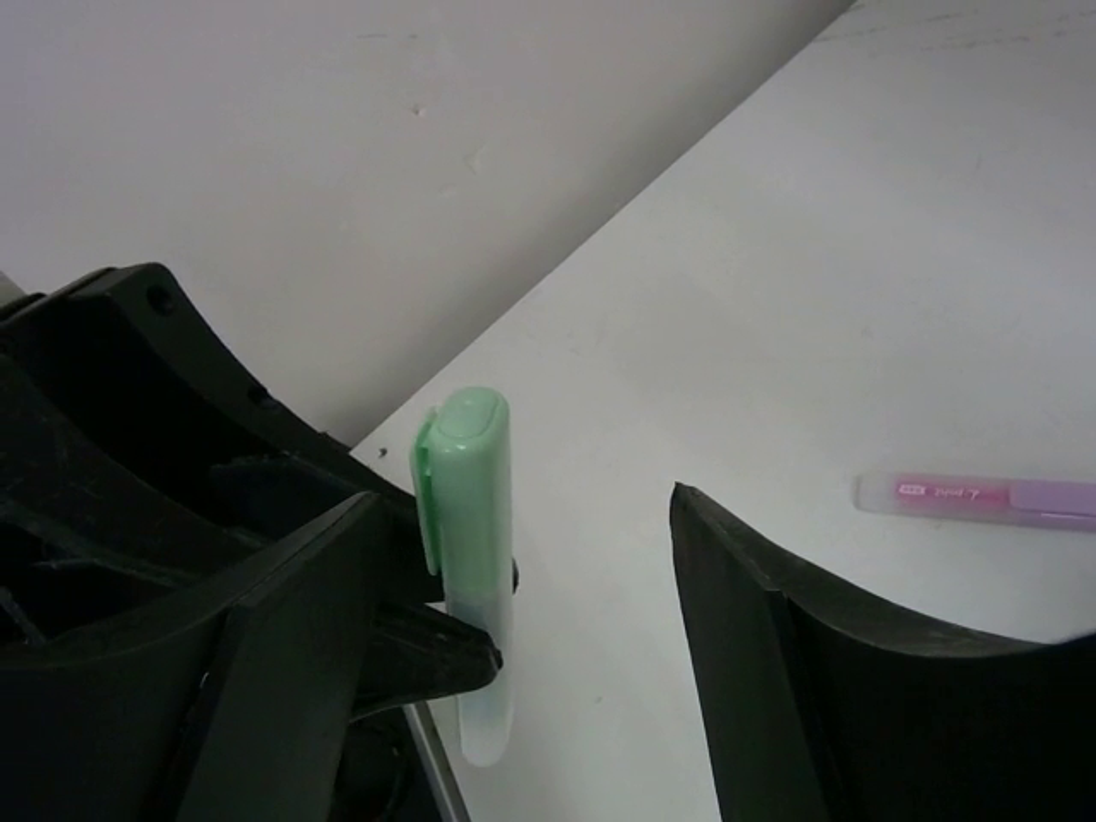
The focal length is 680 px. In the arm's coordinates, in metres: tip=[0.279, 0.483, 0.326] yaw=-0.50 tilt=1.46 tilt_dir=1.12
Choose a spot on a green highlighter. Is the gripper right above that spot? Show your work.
Green highlighter: pixel (463, 444)
Where the gripper would land: (527, 503)
Offset right in the picture ~ 0.000 m
Offset up in the picture ~ 0.001 m
Picture right, in the arm's axes = (cos(yaw), sin(yaw)) = (cos(-0.50), sin(-0.50)) = (0.878, -0.479)
Picture up, in the arm's axes = (-sin(yaw), cos(yaw)) = (0.479, 0.878)
Move = offset right * picture right + offset up * picture up = 0.000 * (0.878, -0.479) + 0.001 * (0.479, 0.878) = (0.000, 0.001) m
New position = tip + move = (0.279, 0.483) + (0.000, 0.001) = (0.279, 0.484) m
Length of the move = sqrt(0.000**2 + 0.001**2) = 0.001 m
Lined up (within 0.02 m)? 0.001 < 0.02, so yes
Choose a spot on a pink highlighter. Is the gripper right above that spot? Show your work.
Pink highlighter: pixel (1033, 504)
Where the gripper would land: (527, 503)
Offset right in the picture ~ 0.137 m
Offset up in the picture ~ 0.079 m
Picture right, in the arm's axes = (cos(yaw), sin(yaw)) = (cos(-0.50), sin(-0.50)) = (0.878, -0.479)
Picture up, in the arm's axes = (-sin(yaw), cos(yaw)) = (0.479, 0.878)
Move = offset right * picture right + offset up * picture up = 0.137 * (0.878, -0.479) + 0.079 * (0.479, 0.878) = (0.158, 0.004) m
New position = tip + move = (0.279, 0.483) + (0.158, 0.004) = (0.437, 0.487) m
Length of the move = sqrt(0.158**2 + 0.004**2) = 0.158 m
Lined up (within 0.02 m)? 0.158 >= 0.02, so no
